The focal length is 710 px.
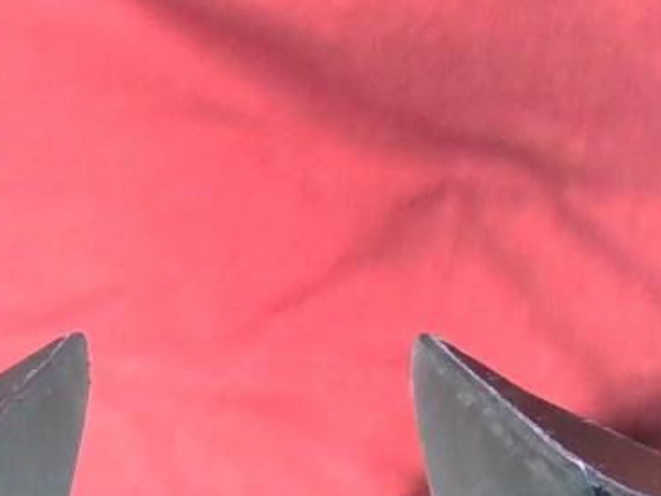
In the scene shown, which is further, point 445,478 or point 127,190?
point 127,190

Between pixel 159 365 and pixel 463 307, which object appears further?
pixel 159 365

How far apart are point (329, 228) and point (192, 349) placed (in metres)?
0.07

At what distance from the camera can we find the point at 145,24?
7.56 inches

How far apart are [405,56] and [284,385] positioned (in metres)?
0.12

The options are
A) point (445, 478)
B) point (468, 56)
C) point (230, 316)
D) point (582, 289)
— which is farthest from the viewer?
point (230, 316)

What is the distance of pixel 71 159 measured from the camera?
0.711ft

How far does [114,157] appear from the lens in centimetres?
21.4

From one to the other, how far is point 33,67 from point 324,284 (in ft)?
0.36

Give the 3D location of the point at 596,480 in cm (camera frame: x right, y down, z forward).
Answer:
(2.8, 2.4, 7.6)

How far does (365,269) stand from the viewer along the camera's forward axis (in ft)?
0.71

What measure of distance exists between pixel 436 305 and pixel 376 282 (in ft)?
0.06

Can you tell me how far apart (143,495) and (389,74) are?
0.20 metres

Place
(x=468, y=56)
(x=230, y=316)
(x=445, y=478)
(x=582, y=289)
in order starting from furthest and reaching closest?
(x=230, y=316), (x=582, y=289), (x=468, y=56), (x=445, y=478)

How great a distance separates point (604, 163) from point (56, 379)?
0.470ft

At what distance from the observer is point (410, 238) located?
0.686 ft

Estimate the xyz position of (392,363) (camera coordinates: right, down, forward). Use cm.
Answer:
(2.0, 3.7, 23.1)

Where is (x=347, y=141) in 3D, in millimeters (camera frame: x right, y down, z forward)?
(4, -29, 198)

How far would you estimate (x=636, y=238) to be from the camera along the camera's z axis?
0.647 ft

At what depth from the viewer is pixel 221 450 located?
0.873ft

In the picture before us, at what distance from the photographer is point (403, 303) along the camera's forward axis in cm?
22.0

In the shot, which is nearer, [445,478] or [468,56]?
[445,478]

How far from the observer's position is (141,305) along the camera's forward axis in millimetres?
239
